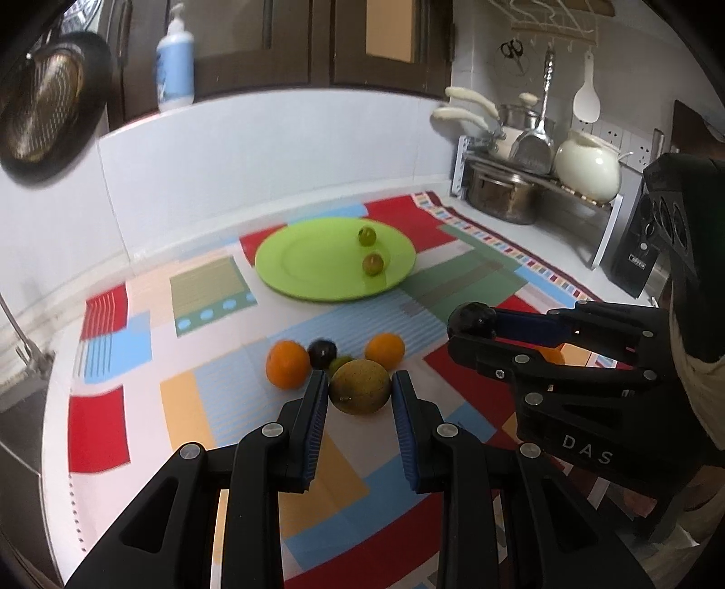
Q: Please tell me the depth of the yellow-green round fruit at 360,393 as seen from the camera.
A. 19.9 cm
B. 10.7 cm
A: B
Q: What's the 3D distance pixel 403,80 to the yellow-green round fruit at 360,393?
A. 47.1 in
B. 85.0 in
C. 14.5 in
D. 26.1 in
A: D
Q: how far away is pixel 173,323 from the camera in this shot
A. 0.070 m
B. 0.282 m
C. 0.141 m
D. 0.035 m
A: B
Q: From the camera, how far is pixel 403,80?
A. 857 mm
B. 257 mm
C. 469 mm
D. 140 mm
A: C
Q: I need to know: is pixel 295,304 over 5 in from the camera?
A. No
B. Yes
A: B
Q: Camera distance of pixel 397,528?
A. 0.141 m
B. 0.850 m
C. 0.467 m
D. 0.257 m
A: A
